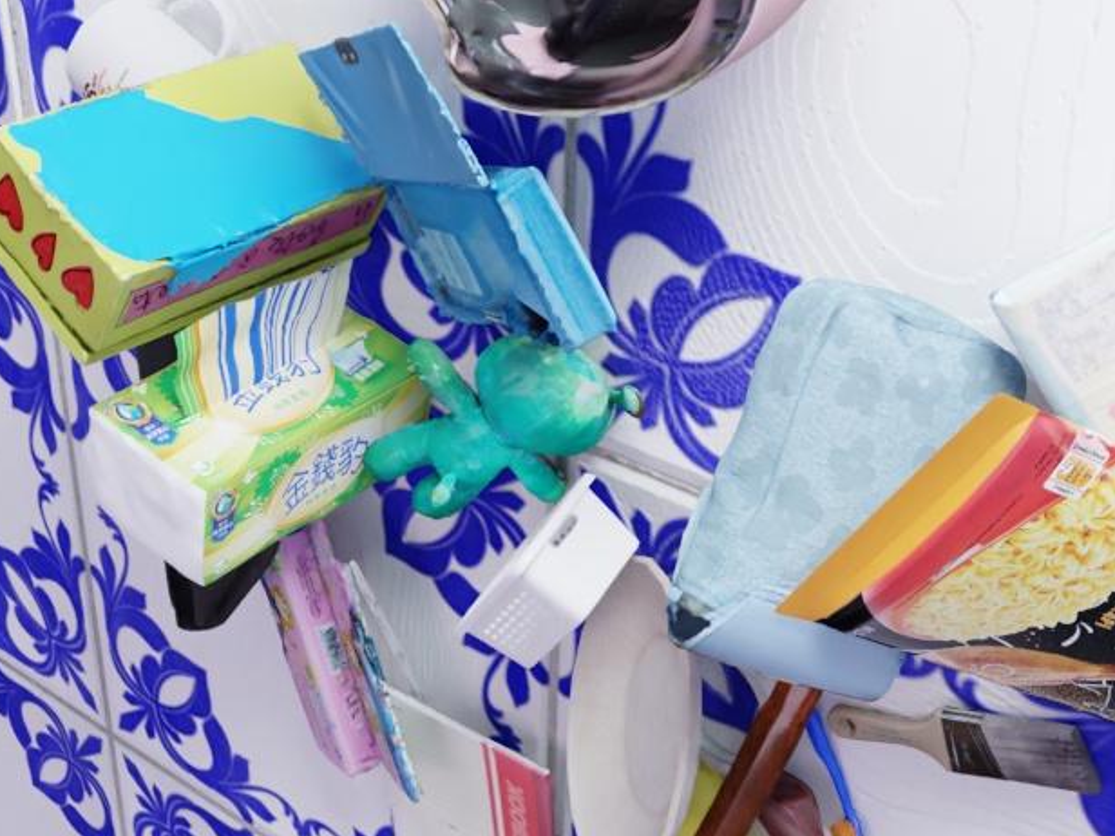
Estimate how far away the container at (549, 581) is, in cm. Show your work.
Edges: (603, 481), (467, 636)
Physical size across the view ≈ 11.9 cm
Apparent size = √((603 − 467)² + (636 − 481)²) = 206 px
Focal length ≈ 1660 px
Distance = focal length × physical size ÷ apparent size = 1660 × 11.9 ÷ 206 = 95.9 cm
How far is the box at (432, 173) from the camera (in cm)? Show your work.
Edges: (385, 25), (567, 348)
Physical size across the view ≈ 18.8 cm
Apparent size = √((567 − 385)² + (348 − 25)²) = 371 px
Distance = focal length × physical size ÷ apparent size = 1660 × 18.8 ÷ 371 = 84.1 cm
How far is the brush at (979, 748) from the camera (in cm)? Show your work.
Edges: (826, 719), (1095, 764)
Physical size across the view ≈ 14.1 cm
Apparent size = √((1095 − 826)² + (764 − 719)²) = 273 px
Distance = focal length × physical size ÷ apparent size = 1660 × 14.1 ÷ 273 = 85.7 cm
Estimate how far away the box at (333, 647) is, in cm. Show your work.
Edges: (312, 524), (410, 801)
Physical size across the view ≈ 20.1 cm
Apparent size = √((410 − 312)² + (801 − 524)²) = 294 px
Distance = focal length × physical size ÷ apparent size = 1660 × 20.1 ÷ 294 = 113.5 cm
